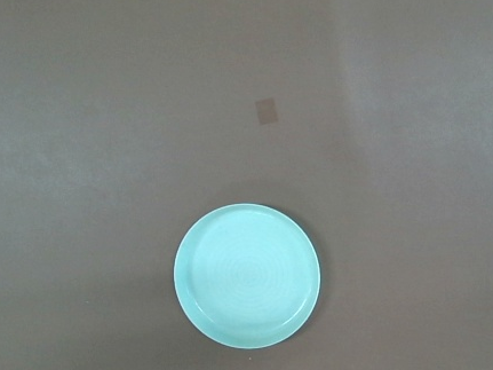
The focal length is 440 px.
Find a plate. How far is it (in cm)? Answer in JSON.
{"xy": [245, 269], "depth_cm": 57.2}
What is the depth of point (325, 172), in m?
0.56
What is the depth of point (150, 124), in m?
0.56
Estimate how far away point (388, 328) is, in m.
0.57
